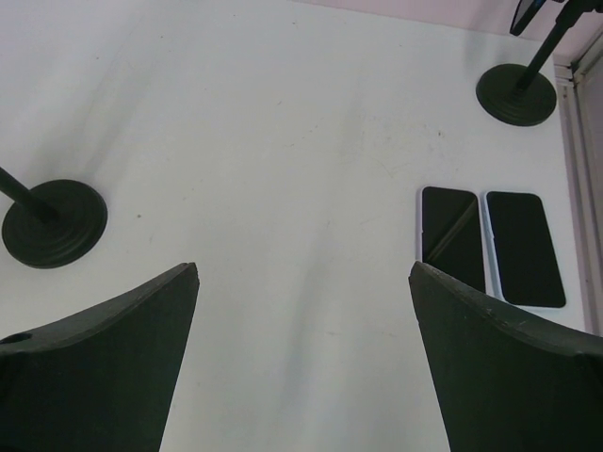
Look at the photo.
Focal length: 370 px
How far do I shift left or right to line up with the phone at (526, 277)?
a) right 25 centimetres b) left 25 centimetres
a) right 25 centimetres
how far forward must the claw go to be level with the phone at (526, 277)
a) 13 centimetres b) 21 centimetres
a) 13 centimetres
